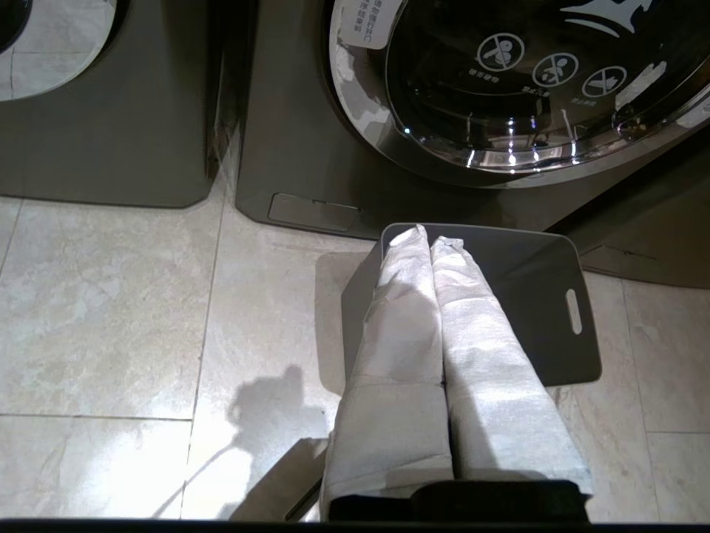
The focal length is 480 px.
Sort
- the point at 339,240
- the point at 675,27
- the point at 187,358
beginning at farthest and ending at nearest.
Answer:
the point at 339,240 → the point at 187,358 → the point at 675,27

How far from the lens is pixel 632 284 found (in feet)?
4.10

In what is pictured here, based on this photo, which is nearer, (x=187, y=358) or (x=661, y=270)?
(x=187, y=358)

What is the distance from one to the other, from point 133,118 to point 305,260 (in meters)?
0.44

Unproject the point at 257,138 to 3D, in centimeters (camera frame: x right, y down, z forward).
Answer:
(-14.8, -19.5, 74.5)

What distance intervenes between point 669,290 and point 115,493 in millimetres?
1386

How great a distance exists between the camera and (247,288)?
962 millimetres

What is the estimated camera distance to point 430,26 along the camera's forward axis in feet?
1.72

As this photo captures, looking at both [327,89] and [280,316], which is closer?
[327,89]

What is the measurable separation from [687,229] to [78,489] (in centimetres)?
121.6

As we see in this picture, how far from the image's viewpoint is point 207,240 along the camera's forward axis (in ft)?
3.19

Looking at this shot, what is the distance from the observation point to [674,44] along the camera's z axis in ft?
1.78

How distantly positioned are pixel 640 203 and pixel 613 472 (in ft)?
1.98

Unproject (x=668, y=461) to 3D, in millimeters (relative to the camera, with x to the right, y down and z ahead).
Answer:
(748, 466, 1089)

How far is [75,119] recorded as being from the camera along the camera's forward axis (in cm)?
68.3

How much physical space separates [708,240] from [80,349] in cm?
125.9

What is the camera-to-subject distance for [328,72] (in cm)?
58.6

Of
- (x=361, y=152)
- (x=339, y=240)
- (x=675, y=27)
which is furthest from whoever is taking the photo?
(x=339, y=240)

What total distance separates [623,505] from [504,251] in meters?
0.65

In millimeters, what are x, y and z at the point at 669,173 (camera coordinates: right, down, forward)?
(556, -164, 812)

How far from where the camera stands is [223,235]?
98.7 centimetres

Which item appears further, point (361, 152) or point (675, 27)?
point (361, 152)

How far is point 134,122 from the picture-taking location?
0.69m
